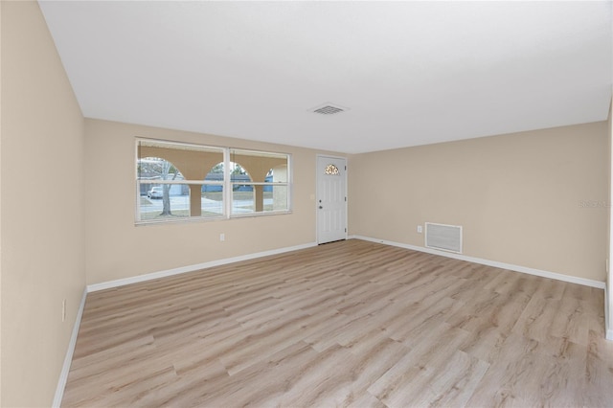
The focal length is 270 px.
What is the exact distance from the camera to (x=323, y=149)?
5.99 m

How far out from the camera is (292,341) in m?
2.33

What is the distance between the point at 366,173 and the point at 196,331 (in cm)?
514

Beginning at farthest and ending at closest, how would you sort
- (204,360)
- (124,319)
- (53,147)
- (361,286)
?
(361,286) → (124,319) → (204,360) → (53,147)

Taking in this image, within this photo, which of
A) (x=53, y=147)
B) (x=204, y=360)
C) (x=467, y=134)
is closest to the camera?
(x=53, y=147)

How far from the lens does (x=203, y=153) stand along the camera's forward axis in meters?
4.40

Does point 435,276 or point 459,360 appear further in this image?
point 435,276

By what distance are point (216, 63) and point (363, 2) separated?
113 centimetres

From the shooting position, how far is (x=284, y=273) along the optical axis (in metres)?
4.13

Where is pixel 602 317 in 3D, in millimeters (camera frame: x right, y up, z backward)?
(3041, -1164, -2729)

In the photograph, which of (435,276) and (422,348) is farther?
(435,276)

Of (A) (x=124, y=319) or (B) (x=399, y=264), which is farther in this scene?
(B) (x=399, y=264)

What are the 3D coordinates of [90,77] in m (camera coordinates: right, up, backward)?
(-1.76, 1.03, -2.16)

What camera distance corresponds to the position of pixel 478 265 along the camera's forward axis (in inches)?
177

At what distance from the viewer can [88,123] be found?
3.38 meters

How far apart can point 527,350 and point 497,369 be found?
467mm

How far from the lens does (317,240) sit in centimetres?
611

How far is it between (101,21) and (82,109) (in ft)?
6.94

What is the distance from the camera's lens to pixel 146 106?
2.92 meters

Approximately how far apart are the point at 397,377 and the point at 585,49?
2540mm

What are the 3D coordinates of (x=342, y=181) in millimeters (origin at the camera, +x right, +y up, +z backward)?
(910, 570, -6738)

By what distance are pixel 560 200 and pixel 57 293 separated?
571 cm

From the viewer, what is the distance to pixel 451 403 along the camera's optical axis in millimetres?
1664
